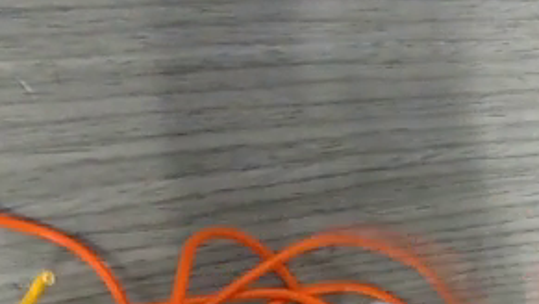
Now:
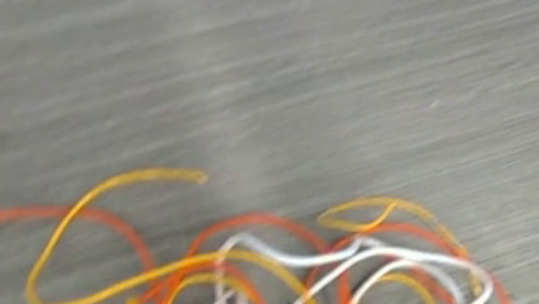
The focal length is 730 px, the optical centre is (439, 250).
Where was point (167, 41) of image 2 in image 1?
[91, 72]
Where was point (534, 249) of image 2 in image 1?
out of view
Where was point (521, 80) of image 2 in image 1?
out of view
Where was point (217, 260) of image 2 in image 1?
out of view
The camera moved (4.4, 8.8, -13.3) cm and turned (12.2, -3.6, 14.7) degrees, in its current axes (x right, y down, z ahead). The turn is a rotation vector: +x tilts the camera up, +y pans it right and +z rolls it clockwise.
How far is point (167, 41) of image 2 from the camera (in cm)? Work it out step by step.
Match in image 1: (91, 72)
Lens distortion: small
Corrected for the turn = (91, 72) rotated by (-12.2, 3.6, -14.7) degrees = (138, 315)
Disparity in y = 315 - 41 = 274 px
Pixels from centre = 315 - 250 = 65 px
Depth = (focal length * move down - pixels from centre * move ahead) / disparity = (730 * 8.8 - 65 * (-13.3)) / 274 = (6424 - (-864.5)) / 274 = 7288.5 / 274 = 26.6 cm
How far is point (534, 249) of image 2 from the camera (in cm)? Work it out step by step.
Match in image 1: out of view, so can't triangulate
Depth by eye: about 31.0 cm
